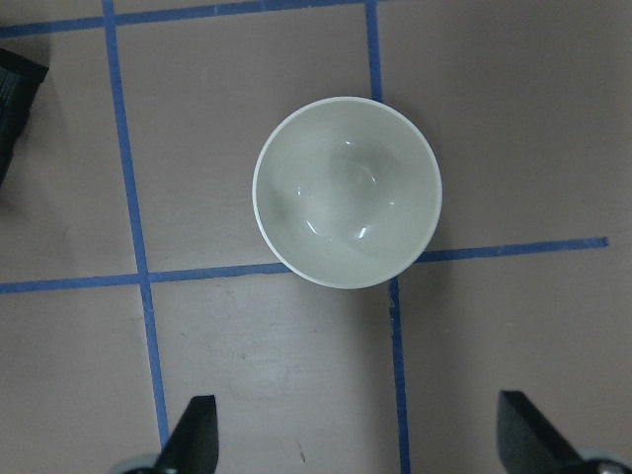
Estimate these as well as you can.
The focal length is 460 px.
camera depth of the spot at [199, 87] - 0.42 m
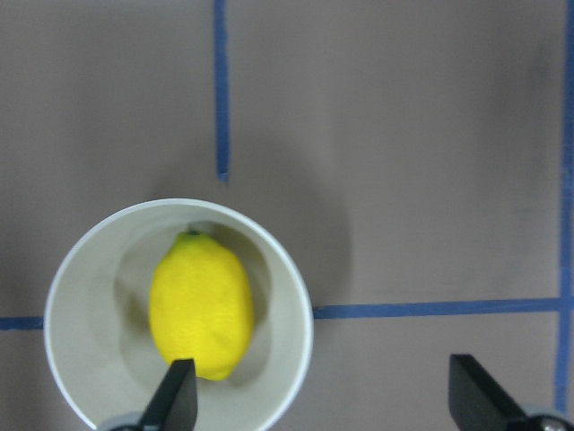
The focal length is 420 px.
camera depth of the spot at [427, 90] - 0.29 m
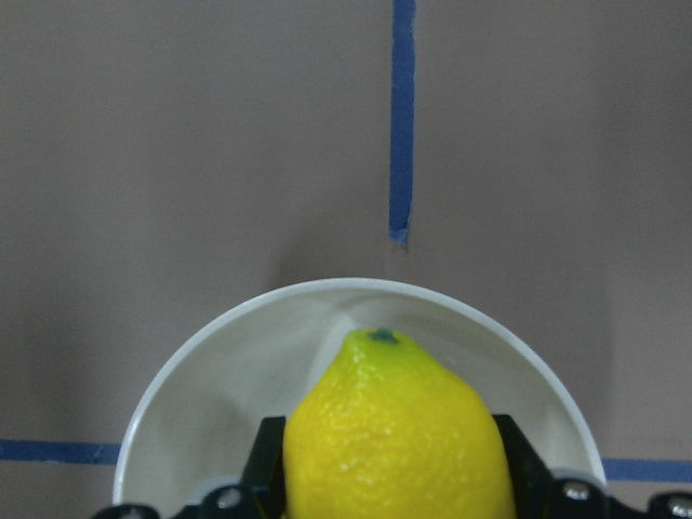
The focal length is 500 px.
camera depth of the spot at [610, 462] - 0.22 m
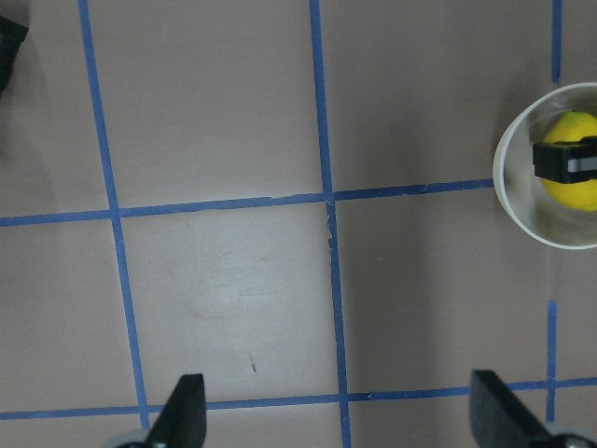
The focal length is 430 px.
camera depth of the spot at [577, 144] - 0.35 m
